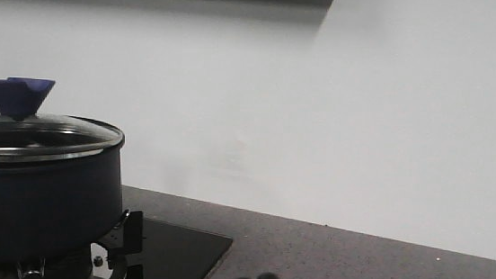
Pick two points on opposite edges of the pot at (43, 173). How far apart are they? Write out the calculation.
Physical size ≈ 15.0 cm
Opposite edges: (45, 80), (45, 257)
Size in pixels = 257 − 80 = 177 px
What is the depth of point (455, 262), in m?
0.551
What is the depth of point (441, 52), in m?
0.510
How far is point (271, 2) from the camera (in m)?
0.549
